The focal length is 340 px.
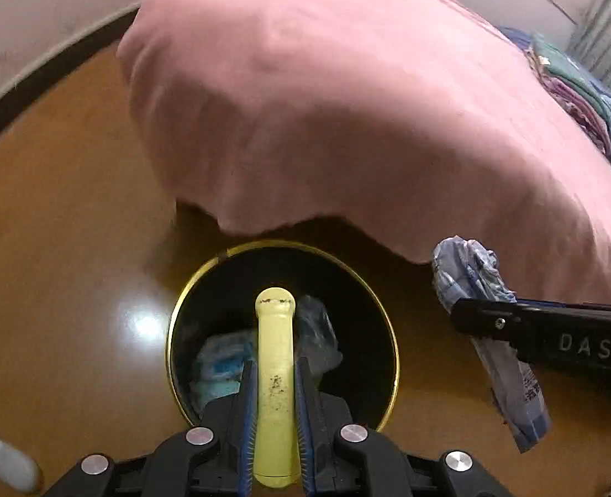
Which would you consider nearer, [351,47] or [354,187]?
[351,47]

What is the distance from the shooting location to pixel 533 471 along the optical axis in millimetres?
657

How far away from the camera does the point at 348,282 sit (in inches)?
16.38

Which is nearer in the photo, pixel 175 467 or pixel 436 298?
pixel 175 467

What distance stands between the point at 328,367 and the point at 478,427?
1.666 ft

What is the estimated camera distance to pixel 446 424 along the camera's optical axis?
2.109 ft

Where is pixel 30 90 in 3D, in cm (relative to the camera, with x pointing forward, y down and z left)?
(66.6, -49.8, 77.2)

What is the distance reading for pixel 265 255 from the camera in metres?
0.402

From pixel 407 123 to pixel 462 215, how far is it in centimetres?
14.7

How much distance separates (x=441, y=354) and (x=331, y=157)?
1.924 feet

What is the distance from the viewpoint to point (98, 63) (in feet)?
2.806

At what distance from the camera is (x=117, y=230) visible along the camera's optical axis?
1.973 ft

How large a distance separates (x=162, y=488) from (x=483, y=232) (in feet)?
1.542

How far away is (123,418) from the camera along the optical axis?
43.8 cm

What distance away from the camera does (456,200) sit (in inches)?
14.77

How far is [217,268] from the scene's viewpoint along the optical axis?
361 millimetres

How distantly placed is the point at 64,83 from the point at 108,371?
0.897 m

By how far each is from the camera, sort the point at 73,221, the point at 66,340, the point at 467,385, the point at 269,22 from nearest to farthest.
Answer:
the point at 269,22
the point at 66,340
the point at 73,221
the point at 467,385

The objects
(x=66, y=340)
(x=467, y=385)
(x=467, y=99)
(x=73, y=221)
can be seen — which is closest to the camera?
(x=467, y=99)

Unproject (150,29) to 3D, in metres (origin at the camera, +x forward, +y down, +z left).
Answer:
(0.313, -0.269, 0.174)

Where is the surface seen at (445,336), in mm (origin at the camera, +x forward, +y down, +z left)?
(760, 206, -346)

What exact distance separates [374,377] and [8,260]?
0.697 metres

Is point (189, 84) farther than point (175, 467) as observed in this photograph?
Yes
